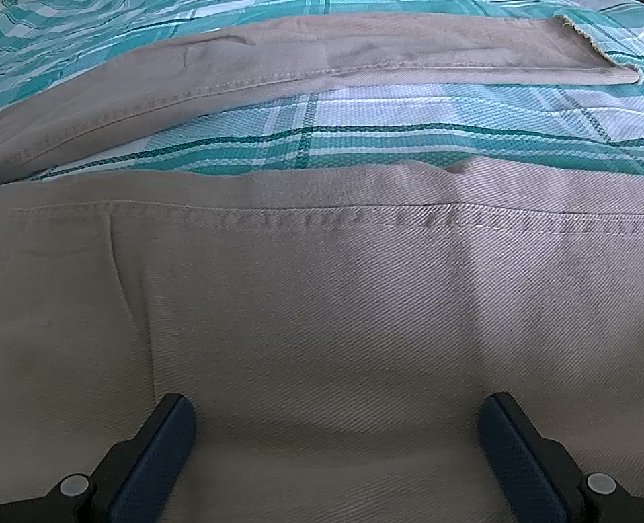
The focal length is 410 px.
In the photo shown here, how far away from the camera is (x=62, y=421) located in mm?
106

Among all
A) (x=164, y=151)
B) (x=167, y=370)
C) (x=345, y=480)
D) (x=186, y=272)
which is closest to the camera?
(x=345, y=480)

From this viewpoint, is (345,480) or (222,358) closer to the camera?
(345,480)

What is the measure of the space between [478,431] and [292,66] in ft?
0.737

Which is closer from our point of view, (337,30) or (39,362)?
(39,362)

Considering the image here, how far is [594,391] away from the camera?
0.328ft

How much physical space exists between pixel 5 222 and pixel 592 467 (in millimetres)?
282

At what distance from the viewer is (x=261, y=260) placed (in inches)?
5.53

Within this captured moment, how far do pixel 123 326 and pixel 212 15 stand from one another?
408 mm

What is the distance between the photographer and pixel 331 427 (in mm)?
104

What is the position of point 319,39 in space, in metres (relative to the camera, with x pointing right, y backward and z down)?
(-0.003, -0.273, -0.162)

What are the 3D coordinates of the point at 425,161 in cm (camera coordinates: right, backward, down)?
(4.6, -17.7, -4.5)

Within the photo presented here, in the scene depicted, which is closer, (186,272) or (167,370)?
(167,370)

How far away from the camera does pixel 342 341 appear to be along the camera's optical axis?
0.118 m

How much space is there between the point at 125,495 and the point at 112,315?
0.269ft

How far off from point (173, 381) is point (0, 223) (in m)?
0.168

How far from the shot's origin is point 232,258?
0.467 ft

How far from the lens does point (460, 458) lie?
0.095 m

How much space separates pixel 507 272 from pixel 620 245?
0.053m

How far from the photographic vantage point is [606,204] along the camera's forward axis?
13.9 centimetres

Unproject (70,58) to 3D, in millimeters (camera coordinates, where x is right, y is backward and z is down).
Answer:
(-328, -424, -271)

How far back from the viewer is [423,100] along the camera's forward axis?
0.218 m

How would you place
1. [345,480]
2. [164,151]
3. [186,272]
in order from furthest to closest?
[164,151]
[186,272]
[345,480]
